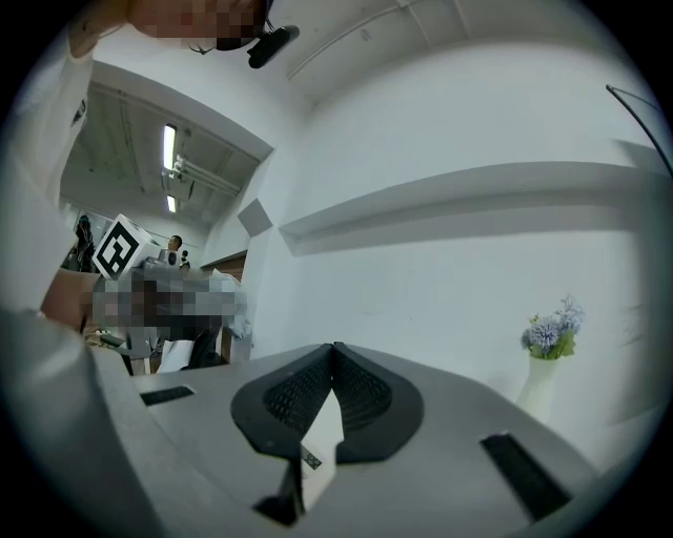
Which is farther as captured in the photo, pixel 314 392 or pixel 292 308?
pixel 292 308

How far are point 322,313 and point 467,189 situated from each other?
0.81m

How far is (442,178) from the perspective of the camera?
41.4 centimetres

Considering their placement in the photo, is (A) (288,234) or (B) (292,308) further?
(A) (288,234)

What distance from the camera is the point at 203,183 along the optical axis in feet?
7.33

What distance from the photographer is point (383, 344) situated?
0.55 metres

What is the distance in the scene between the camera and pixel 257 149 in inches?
39.66

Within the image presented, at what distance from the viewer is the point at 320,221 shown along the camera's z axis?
83.1cm

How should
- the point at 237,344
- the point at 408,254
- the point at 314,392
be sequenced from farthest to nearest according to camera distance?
the point at 237,344 > the point at 408,254 > the point at 314,392

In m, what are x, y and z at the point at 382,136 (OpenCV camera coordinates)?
(0.201, -0.595, 0.593)

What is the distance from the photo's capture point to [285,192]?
3.285 feet

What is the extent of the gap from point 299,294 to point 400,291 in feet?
1.91

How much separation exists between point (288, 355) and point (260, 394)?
36 millimetres

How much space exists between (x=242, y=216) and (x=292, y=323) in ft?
2.79

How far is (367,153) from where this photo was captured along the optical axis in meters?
0.62

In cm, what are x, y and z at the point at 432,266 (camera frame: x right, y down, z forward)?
(33.5, 0.2, 51.6)

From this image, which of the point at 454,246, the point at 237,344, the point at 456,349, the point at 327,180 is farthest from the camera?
the point at 237,344

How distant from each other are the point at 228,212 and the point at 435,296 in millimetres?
3351

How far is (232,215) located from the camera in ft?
7.19

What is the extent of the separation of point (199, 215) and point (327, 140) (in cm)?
462.4

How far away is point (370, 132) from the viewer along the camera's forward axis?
0.65 meters

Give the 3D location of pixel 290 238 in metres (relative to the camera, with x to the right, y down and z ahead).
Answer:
(-0.320, -0.187, 1.033)

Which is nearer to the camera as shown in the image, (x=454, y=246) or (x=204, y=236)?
(x=454, y=246)
